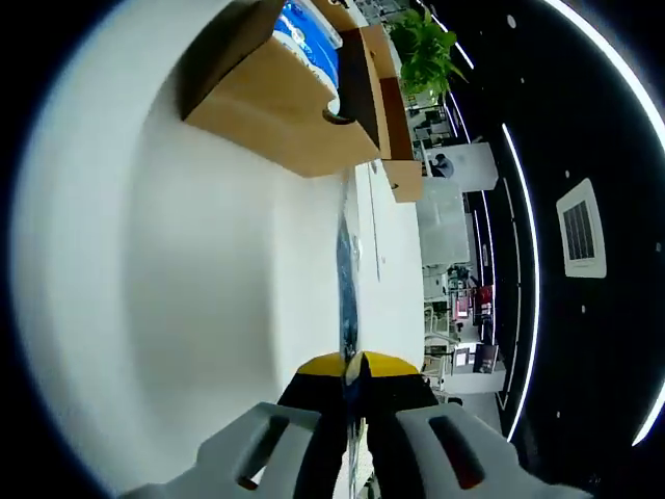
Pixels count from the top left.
1. which of pixel (x=328, y=85) and pixel (x=451, y=79) does the camera see from farther away
pixel (x=451, y=79)
2. Judging from the image, how far is pixel (x=436, y=137) from pixel (x=326, y=185)? Use millimeters. A rough figure will do.
6187 mm
3. Pixel (x=189, y=353) is how far from the camera? Use millimeters. A rough figure will do.
100 mm
4. From the camera, how far is pixel (x=527, y=195)? Use millimeters. A rough figure will do.
3139 mm
5. How far away does pixel (x=326, y=185) sit from the point where this was shot? Use millimeters. A rough figure will do.
279 mm
6. Estimate the distance from the camera to pixel (x=293, y=347). Use millimeters. A rough figure will do.
192 mm
7. What is the distance between the camera and pixel (x=436, y=137)? Use millimeters. A rough figure will do.
5048 mm
